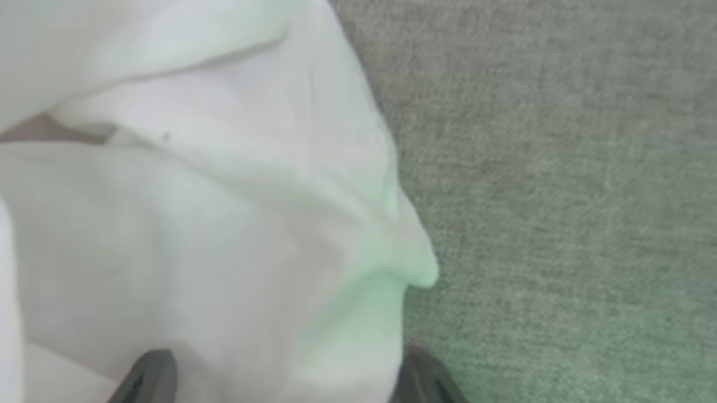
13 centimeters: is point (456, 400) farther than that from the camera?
no

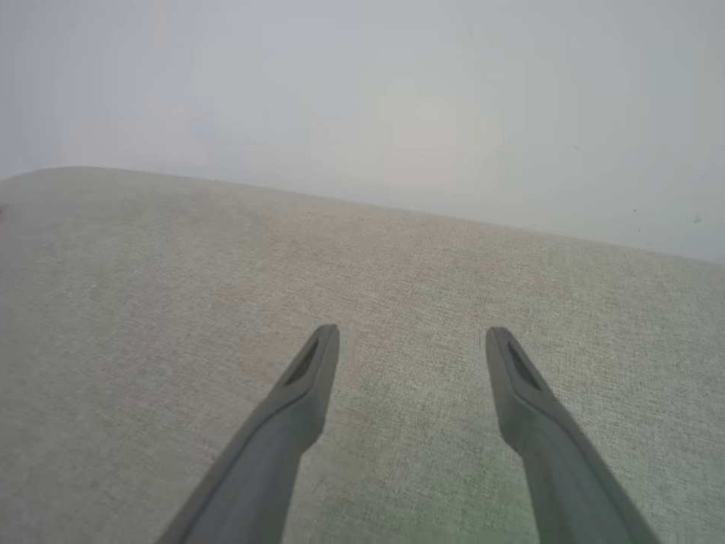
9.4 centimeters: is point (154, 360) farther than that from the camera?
yes

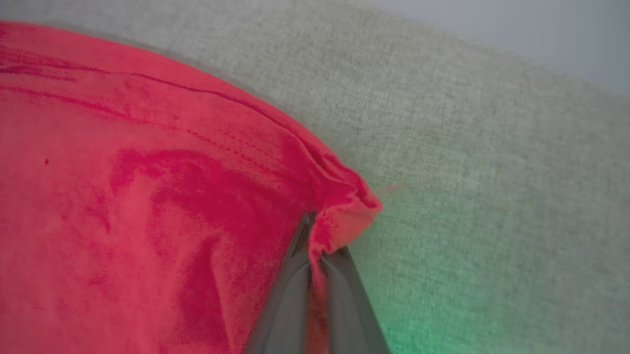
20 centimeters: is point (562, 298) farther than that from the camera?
no

